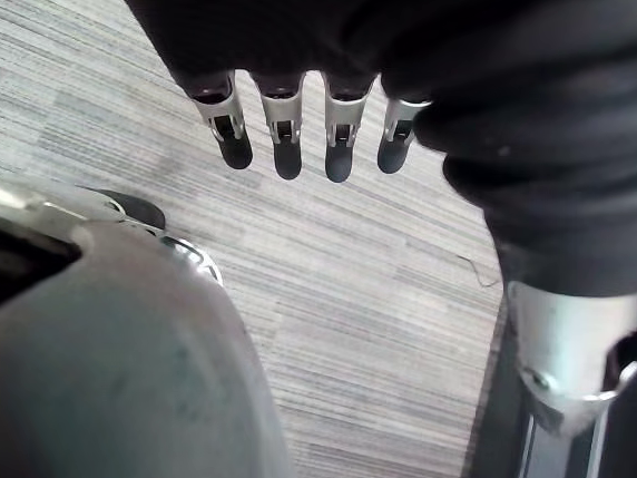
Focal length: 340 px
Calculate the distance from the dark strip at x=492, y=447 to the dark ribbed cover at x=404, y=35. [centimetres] They're about 79 cm apart.
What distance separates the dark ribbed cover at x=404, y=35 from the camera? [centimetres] Estimated at 6 cm.
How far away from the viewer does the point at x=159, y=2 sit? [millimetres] 70 mm, roughly.
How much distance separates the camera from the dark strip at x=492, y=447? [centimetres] 63 cm, roughly.
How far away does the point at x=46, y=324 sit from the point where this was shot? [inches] Depth: 4 in.
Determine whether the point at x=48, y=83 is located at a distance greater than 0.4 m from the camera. yep
